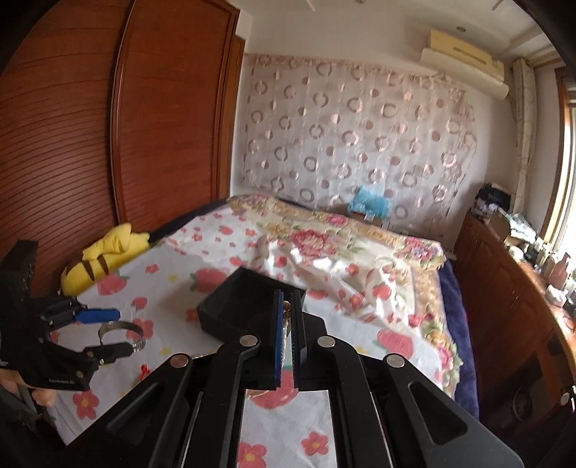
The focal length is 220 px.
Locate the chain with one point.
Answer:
[286, 317]

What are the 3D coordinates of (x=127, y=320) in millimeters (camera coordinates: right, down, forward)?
(-282, 138, 299)

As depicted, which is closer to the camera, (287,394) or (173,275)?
(287,394)

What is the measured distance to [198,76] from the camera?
0.881 m

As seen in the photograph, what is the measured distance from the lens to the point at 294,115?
1872 mm

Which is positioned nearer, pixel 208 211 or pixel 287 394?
pixel 287 394

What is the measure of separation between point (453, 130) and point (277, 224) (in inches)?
69.24

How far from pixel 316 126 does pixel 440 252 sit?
59.43 inches

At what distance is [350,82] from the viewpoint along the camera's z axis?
1.545m

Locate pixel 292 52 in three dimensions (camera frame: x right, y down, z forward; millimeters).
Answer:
(48, -1855, 1564)

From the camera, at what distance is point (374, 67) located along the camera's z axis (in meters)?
1.393

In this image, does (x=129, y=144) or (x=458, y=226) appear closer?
(x=129, y=144)

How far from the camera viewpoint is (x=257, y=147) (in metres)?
2.149

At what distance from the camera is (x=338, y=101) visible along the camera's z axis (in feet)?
5.483

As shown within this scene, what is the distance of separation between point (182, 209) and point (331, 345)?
1283 mm

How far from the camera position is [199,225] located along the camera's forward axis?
3.391ft

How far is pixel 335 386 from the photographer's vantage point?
0.061 meters

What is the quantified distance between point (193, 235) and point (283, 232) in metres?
0.503
